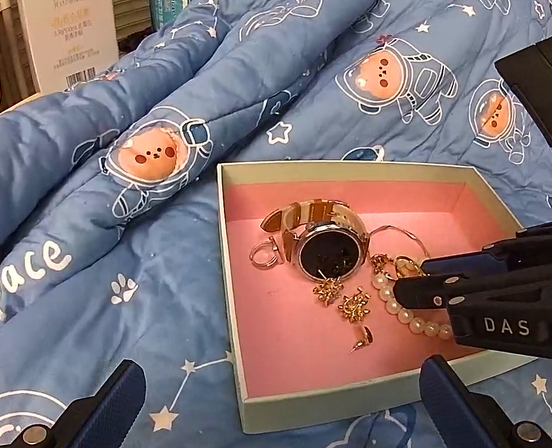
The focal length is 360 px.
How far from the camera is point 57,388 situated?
0.436ft

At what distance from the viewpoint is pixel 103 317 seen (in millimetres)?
172

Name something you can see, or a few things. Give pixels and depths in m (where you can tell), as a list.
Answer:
- pearl bracelet (406, 314)
- small ring (264, 255)
- watch (325, 241): 0.200 m
- blue space-bear quilt (52, 241): 0.169 m

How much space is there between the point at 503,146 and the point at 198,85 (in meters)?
0.31

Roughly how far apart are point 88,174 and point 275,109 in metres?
0.15

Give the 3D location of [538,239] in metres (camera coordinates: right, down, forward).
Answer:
(0.137, 0.004, 0.148)

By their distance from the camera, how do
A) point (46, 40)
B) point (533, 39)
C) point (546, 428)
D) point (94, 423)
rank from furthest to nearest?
point (46, 40), point (533, 39), point (546, 428), point (94, 423)

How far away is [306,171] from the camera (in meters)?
0.23

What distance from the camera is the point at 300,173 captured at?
23.3cm

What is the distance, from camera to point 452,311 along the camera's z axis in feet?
0.40

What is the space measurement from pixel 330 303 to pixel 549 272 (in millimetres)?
127

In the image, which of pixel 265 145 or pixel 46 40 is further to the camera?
pixel 46 40

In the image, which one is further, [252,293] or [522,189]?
[522,189]

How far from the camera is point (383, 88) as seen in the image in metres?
0.28

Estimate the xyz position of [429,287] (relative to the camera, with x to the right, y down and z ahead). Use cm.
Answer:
(7.8, 3.1, 16.7)

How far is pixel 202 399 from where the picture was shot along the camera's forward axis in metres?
0.15

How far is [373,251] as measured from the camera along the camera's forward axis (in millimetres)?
240

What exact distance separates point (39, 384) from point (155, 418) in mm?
61
